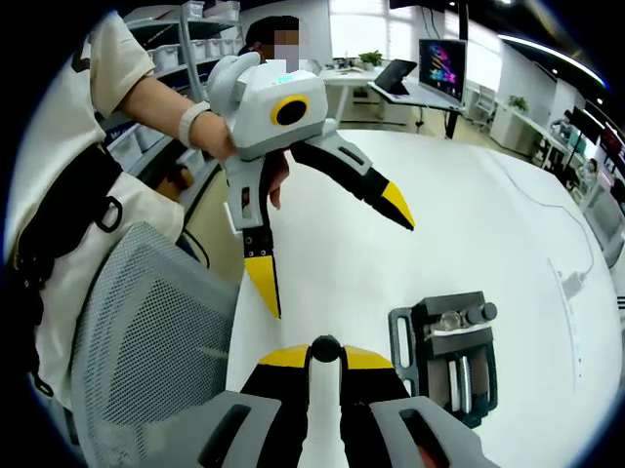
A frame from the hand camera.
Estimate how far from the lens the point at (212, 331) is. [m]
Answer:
Somewhere near 0.221 m.
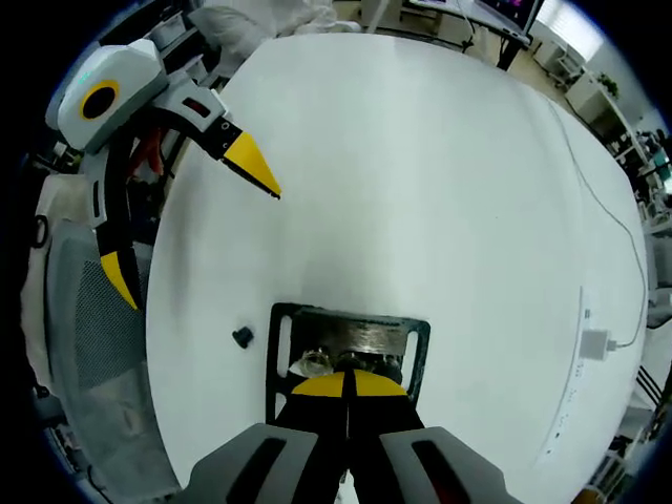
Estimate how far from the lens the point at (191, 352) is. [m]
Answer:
Somewhere near 0.182 m.
